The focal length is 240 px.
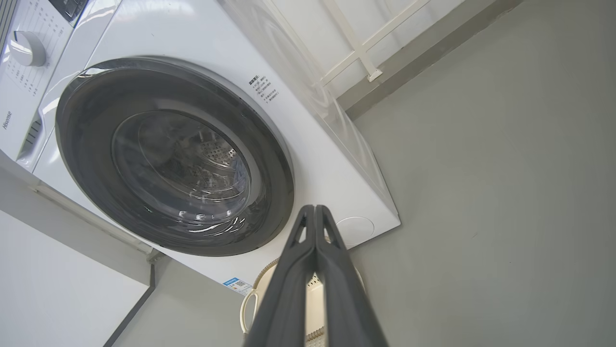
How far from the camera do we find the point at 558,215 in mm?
379

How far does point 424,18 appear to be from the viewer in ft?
3.394

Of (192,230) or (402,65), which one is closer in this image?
(192,230)

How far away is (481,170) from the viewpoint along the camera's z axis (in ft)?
1.757

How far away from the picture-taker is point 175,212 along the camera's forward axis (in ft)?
1.871

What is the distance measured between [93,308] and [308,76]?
175.8 cm

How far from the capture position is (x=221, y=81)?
1.187ft

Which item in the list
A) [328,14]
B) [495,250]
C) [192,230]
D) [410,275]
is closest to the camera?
[495,250]

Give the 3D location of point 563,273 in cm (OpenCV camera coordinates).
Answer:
(37.7, 14.7, 32.8)

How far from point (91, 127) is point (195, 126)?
0.560ft

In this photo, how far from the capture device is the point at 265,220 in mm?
495

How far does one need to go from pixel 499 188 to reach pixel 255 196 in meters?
0.502

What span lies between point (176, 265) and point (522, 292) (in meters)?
1.613

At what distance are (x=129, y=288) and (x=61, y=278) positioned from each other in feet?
1.126

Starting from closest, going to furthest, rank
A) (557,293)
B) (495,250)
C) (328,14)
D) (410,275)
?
(557,293) → (495,250) → (410,275) → (328,14)

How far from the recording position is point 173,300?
45.59 inches

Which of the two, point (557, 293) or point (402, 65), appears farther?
point (402, 65)

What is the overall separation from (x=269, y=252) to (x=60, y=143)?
493mm

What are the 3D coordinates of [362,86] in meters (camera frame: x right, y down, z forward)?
(0.257, -0.403, 1.100)

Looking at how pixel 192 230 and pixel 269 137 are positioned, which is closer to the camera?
pixel 269 137

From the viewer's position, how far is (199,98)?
36.1 cm

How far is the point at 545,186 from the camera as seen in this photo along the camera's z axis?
42.2cm

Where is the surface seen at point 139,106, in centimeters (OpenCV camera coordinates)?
(-28.0, -11.2, 38.7)
